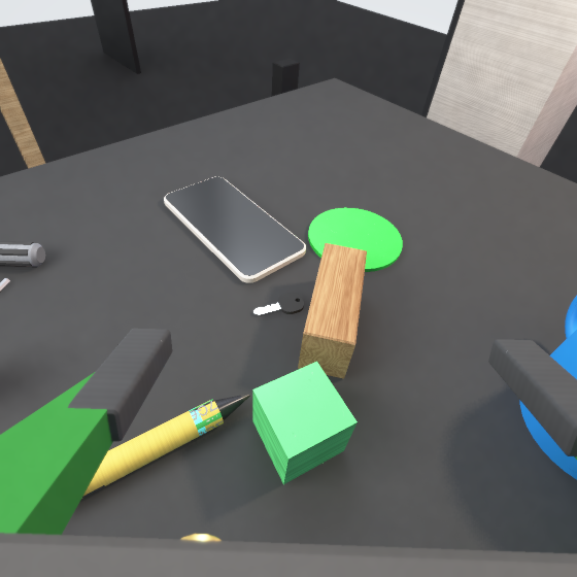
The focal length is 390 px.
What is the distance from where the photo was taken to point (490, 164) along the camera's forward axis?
19.68 inches

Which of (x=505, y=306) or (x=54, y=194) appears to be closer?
(x=505, y=306)

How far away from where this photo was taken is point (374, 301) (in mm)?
326

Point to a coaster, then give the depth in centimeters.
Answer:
(358, 235), 37.8 centimeters

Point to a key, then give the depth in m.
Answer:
(282, 305), 0.312 m

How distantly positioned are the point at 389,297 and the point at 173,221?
21.8 cm

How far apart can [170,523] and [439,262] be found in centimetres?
29.9

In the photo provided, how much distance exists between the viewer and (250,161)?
1.528 ft

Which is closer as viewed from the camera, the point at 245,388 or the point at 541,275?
the point at 245,388

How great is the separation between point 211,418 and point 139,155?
35.1 cm

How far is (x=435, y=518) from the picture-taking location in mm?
218

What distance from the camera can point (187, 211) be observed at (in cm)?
37.8

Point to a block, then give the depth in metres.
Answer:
[334, 310], 0.259 metres

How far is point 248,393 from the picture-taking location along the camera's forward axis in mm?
262

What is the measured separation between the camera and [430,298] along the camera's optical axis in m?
0.333

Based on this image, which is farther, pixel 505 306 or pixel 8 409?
pixel 505 306

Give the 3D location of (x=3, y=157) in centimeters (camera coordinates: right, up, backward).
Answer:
(-146.7, 67.6, -199.9)

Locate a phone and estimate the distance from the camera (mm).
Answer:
(235, 229), 365 mm

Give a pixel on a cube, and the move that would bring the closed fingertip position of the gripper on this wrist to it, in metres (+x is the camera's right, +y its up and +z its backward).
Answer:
[301,420], offset (-0.004, -0.056, -0.108)

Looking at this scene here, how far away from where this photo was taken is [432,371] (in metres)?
0.283

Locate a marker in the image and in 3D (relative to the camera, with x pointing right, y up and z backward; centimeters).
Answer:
[162,440], at (-7.2, -8.7, -22.2)

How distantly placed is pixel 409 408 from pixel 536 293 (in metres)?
0.179

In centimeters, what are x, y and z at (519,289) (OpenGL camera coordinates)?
(20.7, 0.0, -34.8)
